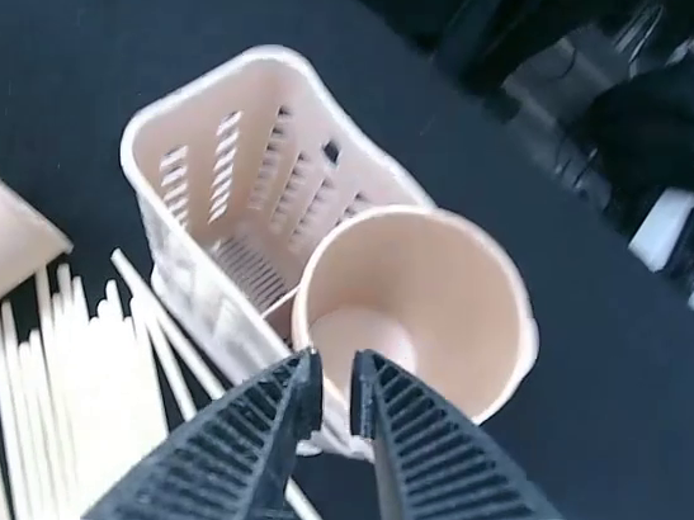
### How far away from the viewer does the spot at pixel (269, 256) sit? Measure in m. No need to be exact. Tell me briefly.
0.36 m, roughly.

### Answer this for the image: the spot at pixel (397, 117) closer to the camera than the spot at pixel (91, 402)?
no

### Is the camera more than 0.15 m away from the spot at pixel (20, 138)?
yes

